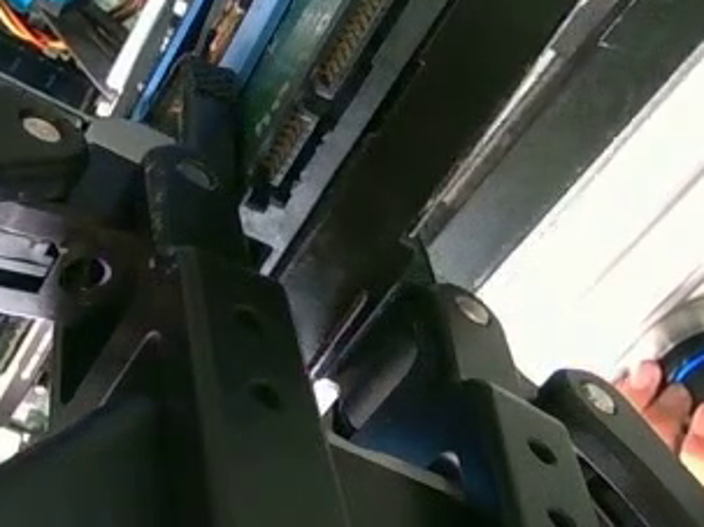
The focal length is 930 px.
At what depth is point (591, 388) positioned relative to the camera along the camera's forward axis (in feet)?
0.417

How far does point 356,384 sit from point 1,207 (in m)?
0.056

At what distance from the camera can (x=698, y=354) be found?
1.498 feet

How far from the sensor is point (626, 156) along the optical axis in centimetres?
42.3

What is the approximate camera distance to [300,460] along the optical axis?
0.077 metres

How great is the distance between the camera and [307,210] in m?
0.131

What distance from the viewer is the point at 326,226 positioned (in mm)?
132

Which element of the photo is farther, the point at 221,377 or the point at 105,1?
the point at 105,1

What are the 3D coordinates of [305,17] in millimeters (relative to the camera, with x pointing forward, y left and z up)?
(135, 7, 36)

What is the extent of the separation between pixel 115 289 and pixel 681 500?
69mm

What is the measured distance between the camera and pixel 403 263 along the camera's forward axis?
0.445ft

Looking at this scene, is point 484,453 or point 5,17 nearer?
point 484,453

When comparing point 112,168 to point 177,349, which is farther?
point 112,168

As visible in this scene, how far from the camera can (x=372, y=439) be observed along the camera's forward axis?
12.4 centimetres

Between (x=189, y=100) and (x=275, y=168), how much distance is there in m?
0.024

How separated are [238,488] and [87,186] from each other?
0.171 ft

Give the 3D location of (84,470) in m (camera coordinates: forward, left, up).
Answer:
(0.073, 0.021, -0.017)

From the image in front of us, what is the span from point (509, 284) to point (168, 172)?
0.362 metres

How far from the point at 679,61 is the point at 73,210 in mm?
146

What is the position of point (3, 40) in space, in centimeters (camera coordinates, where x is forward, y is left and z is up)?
(33.8, 13.4, 8.6)

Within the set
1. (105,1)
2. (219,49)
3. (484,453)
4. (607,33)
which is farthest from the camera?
(105,1)

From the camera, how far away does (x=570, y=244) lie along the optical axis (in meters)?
0.450

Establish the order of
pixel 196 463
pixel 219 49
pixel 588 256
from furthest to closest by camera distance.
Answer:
1. pixel 588 256
2. pixel 219 49
3. pixel 196 463
